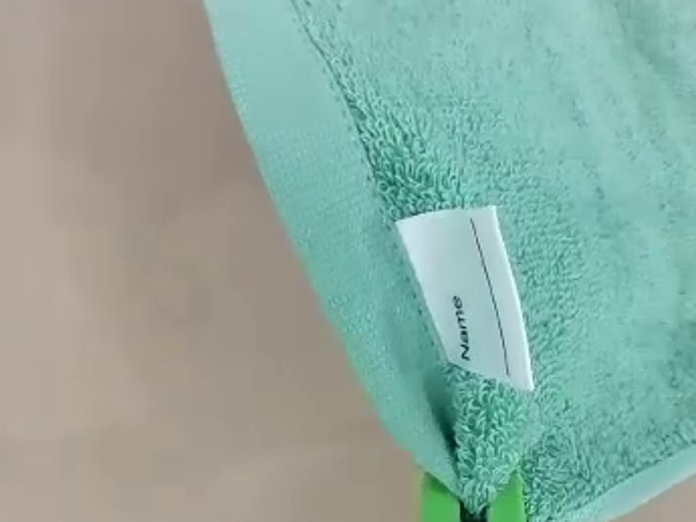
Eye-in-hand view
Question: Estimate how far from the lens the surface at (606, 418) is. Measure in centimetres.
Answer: 23.2

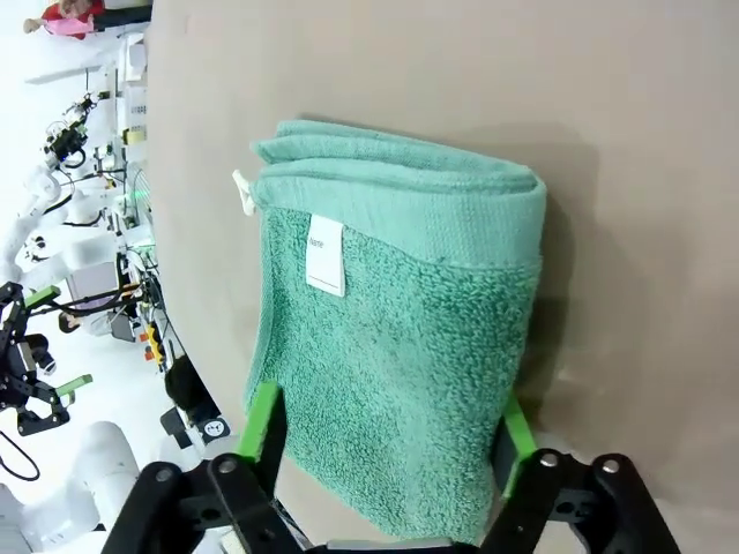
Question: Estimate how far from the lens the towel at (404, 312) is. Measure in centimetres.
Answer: 12.7

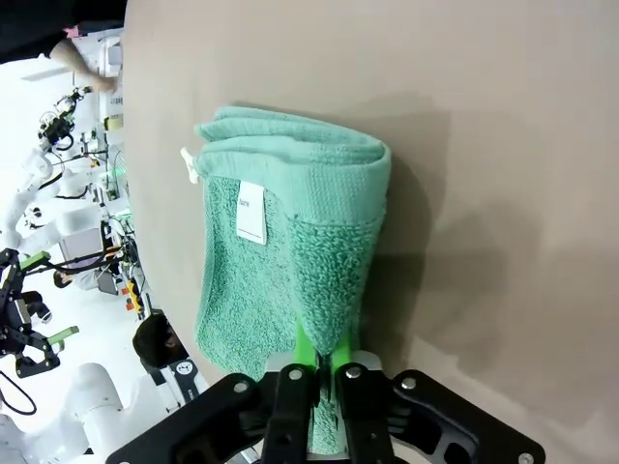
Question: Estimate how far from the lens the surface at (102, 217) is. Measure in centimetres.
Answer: 155.1

